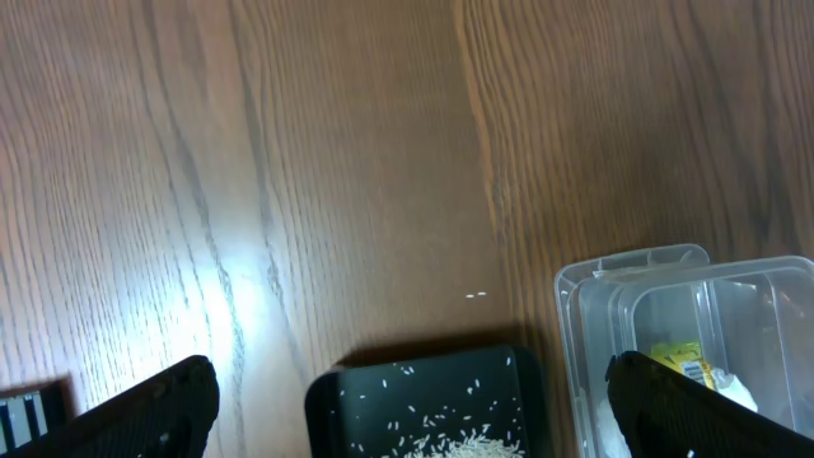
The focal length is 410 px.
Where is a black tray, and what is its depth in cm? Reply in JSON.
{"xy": [430, 382], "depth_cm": 36.2}
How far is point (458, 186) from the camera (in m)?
0.366
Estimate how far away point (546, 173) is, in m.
0.369
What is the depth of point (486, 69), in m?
0.367
